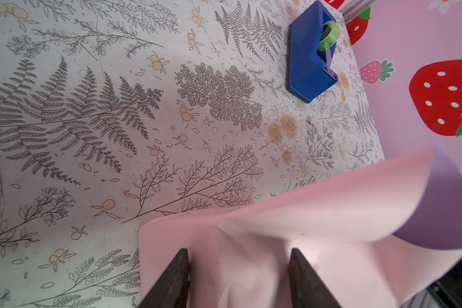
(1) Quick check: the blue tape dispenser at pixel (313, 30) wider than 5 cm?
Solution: Yep.
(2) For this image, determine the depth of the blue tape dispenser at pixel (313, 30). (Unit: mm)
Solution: 339 mm.
